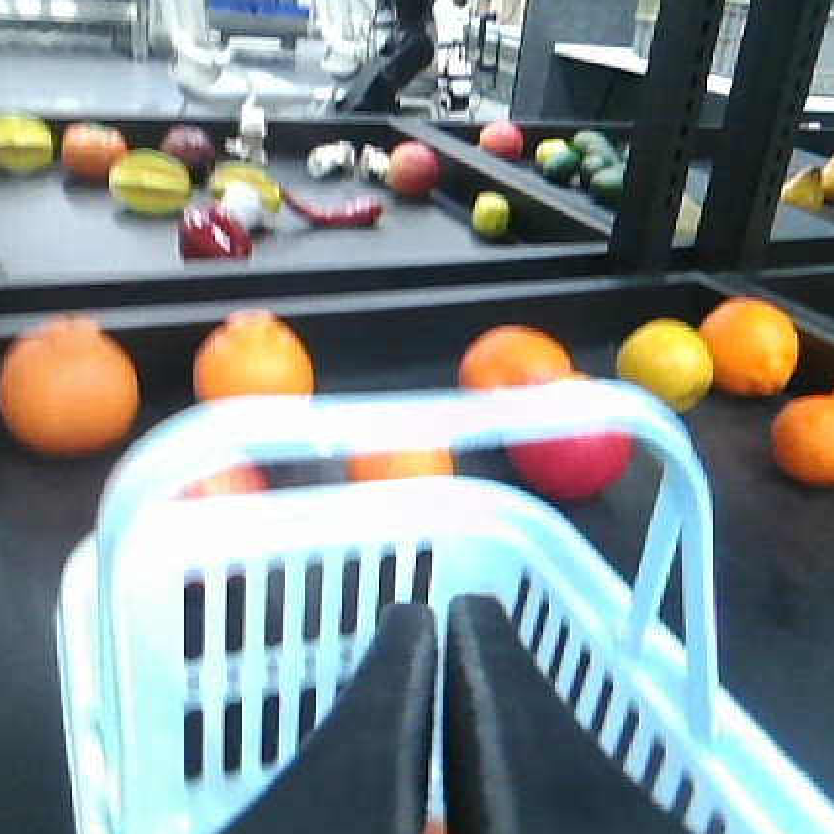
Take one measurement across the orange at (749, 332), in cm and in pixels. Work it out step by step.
Physical size ≈ 9.4 cm
Opposite edges: (749, 297), (749, 395)
Size in the image = 395 - 297 = 98 px
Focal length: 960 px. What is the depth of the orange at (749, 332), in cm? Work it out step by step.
Distance from the camera = focal length × physical size / size in the image = 960 × 9.4 / 98 = 92.1 cm
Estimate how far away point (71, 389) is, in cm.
66.4
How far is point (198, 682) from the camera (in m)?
0.41
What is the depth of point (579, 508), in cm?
71.2
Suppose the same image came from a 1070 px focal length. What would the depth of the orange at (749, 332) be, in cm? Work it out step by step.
Distance from the camera = focal length × physical size / size in the image = 1070 × 9.4 / 98 = 102.6 cm
